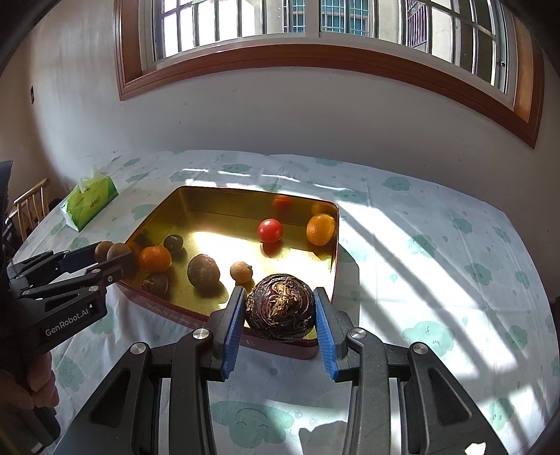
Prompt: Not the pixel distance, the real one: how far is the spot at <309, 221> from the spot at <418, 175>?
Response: Looks like 46.7 centimeters.

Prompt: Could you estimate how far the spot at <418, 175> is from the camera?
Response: 50.8 centimeters, roughly.

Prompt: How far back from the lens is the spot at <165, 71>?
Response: The camera is 48.6 centimeters from the spot at <165, 71>.

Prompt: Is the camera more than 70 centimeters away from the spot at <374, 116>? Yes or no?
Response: no

